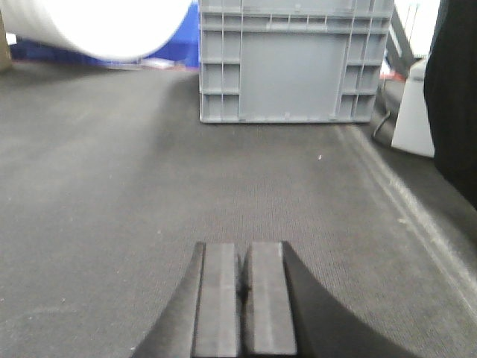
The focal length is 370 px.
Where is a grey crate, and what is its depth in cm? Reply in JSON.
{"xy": [294, 60], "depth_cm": 77.2}
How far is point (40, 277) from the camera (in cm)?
37.5
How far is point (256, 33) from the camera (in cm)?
74.4
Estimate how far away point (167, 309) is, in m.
0.084
